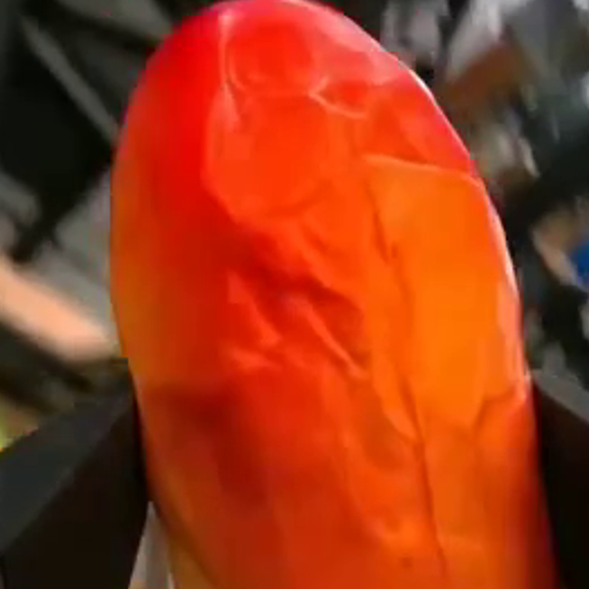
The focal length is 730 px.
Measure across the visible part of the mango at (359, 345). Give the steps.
Physical size ≈ 5.0 cm
Opposite edges: (131, 378), (520, 322)
Size in the image = √((520 - 131)² + (378 - 322)²) = 393 px
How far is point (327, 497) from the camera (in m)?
0.082
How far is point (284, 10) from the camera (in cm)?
10.1
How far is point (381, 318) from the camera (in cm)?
8.4
